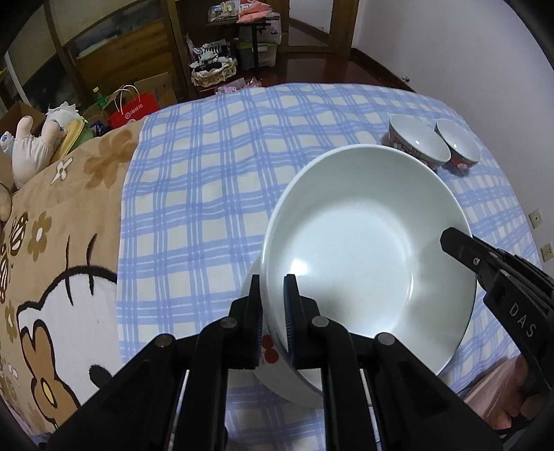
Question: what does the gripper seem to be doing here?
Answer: moving or stacking dishes

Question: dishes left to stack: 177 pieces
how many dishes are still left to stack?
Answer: there are 177 pieces left to stack.

Question: Which of the point at (x=262, y=366) and the red bag seen at (x=135, y=111) is the camera farther from?
Answer: The red bag seen at (x=135, y=111)

Question: From this vantage point, how far off is the blue checked cloth seen at (x=207, y=173)? Spell it out.
Answer: Twenty-eight centimetres

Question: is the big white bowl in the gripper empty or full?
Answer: it looks empty.

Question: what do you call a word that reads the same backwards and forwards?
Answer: a palindrome

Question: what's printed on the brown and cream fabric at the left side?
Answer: flowers and dark curvy outlines

